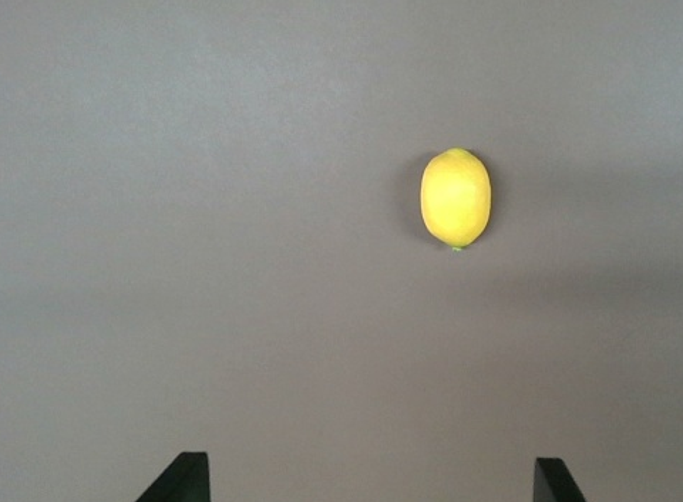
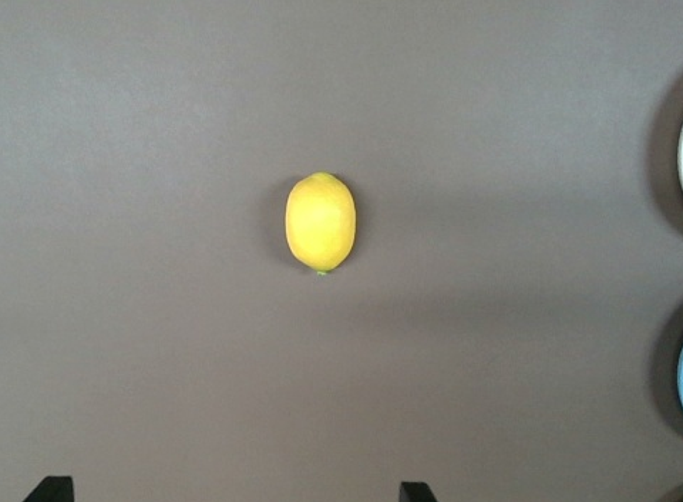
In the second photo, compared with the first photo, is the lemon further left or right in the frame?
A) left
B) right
A

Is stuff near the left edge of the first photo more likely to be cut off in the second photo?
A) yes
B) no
A

